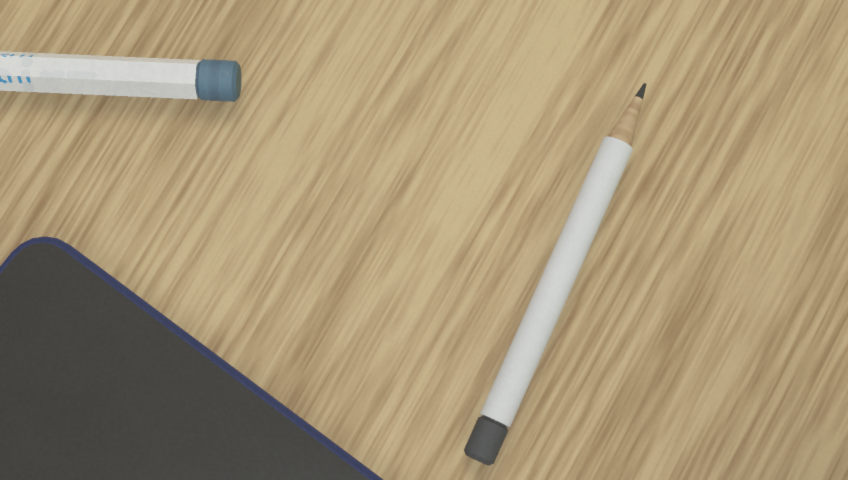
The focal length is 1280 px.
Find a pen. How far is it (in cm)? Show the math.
Location: (553, 288)
Edge pixels: (476, 460), (645, 84)
Span in the image = √((645 − 476)² + (460 − 84)²) = 412 px
Actual span ≈ 10.9 cm
Depth = focal length × actual span / span in the image = 1280 × 10.9 / 412 = 33.9 cm
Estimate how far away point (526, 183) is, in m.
0.341
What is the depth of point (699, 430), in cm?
32.8
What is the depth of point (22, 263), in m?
0.329
